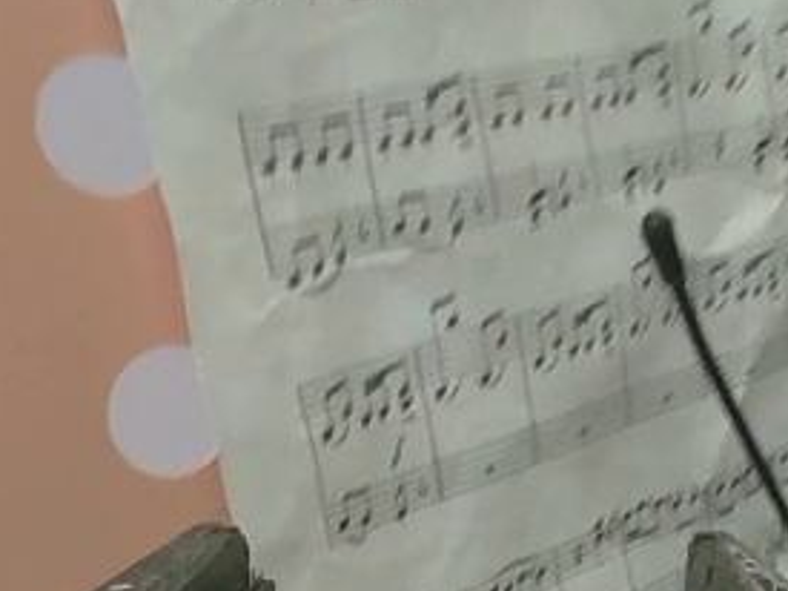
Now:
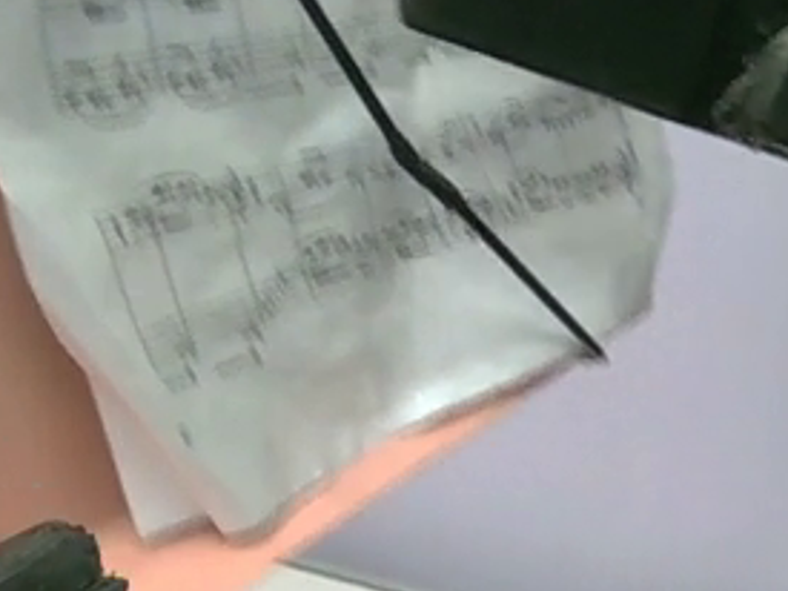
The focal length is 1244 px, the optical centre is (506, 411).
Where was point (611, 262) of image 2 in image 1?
out of view
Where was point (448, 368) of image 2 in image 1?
out of view
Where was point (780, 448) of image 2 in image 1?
out of view
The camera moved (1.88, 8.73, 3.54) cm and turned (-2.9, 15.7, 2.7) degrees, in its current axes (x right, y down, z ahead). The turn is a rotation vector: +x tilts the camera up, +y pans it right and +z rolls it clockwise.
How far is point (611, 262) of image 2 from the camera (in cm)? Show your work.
Same point in image 1: out of view, so can't triangulate
Depth: about 32.4 cm
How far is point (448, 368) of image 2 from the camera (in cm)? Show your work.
Same point in image 1: out of view, so can't triangulate
Depth: about 27.9 cm
